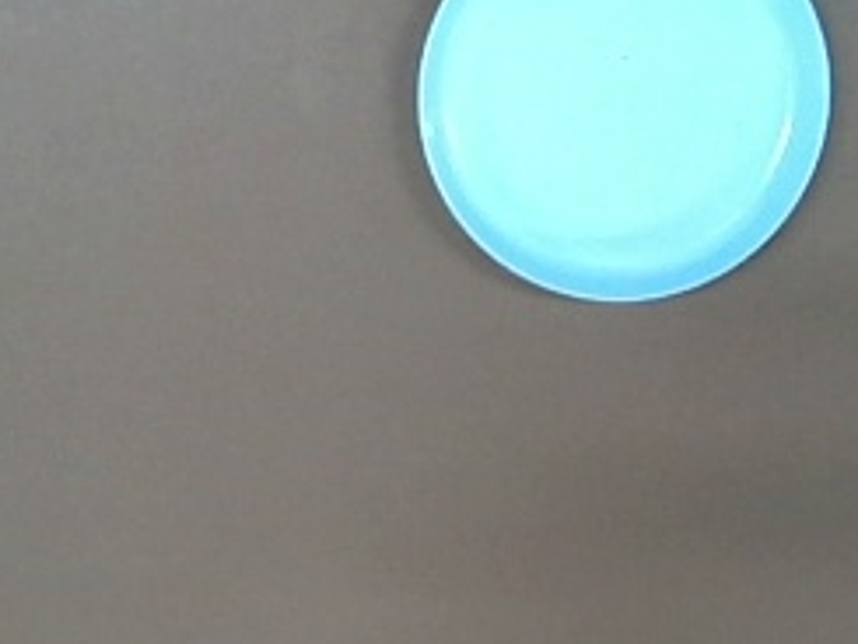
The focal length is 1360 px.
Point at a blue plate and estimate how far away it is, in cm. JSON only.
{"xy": [625, 82], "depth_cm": 62.5}
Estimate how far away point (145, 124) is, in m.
0.643
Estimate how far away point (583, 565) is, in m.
0.673
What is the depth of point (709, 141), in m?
0.627
